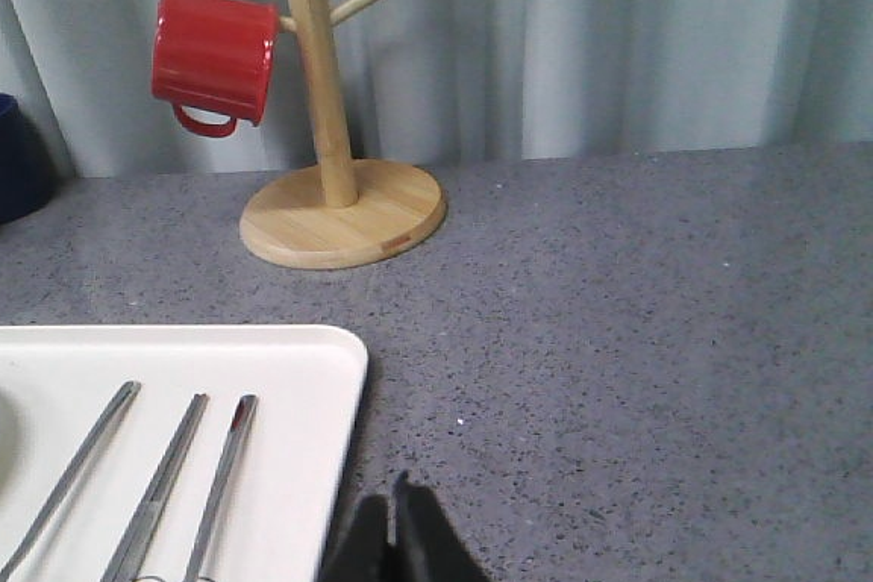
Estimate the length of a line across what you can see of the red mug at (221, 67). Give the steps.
Real span ≈ 6.6 cm
Opposite edges: (154, 57), (270, 75)
Apparent span = √((270 - 154)² + (75 - 57)²) = 117 px
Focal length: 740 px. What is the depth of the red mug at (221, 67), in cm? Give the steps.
Depth = focal length × real span / apparent span = 740 × 6.6 / 117 = 41.7 cm
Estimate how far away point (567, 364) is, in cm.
39.2
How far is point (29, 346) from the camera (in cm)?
44.8
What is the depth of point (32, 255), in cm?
54.6
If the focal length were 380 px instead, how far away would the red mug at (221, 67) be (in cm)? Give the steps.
Depth = focal length × real span / apparent span = 380 × 6.6 / 117 = 21.4 cm
